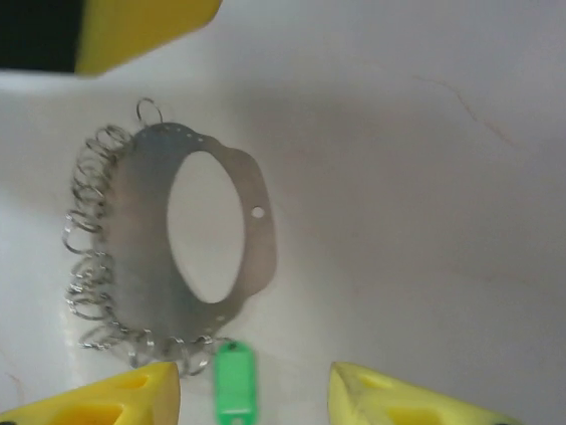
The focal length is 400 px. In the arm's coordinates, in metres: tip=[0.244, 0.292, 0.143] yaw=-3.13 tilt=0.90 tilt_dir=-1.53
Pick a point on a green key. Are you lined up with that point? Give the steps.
Green key: at (234, 366)
Spot straight below the gripper: (259, 405)
Gap right in the picture ≈ -0.014 m
Gap up in the picture ≈ 0.019 m
Picture right, in the arm's axes = (cos(yaw), sin(yaw)) = (cos(-3.13), sin(-3.13)) = (-1.000, -0.012)
Picture up, in the arm's axes = (-sin(yaw), cos(yaw)) = (0.012, -1.000)
Move = gap right * picture right + gap up * picture up = -0.014 * (-1.000, -0.012) + 0.019 * (0.012, -1.000) = (0.014, -0.019) m
Goal = tip + move = (0.244, 0.292) + (0.014, -0.019) = (0.258, 0.273) m
Length of the move = sqrt(0.014^2 + (-0.019)^2) = 0.024 m
Lined up (within 0.02 m)? 0.024 >= 0.02, so no
